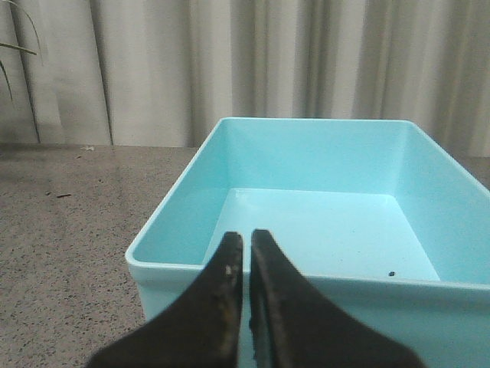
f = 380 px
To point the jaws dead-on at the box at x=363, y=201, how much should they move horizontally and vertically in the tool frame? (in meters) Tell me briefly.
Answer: The gripper should go 0.154 meters right and 0.134 meters down.
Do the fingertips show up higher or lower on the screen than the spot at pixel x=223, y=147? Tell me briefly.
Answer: The fingertips are lower in the picture.
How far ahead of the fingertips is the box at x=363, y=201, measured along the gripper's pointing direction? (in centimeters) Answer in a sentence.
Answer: The axial distance from the jaws to the box at x=363, y=201 is 33.4 centimeters.
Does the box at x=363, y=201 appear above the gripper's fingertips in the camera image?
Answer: Yes.
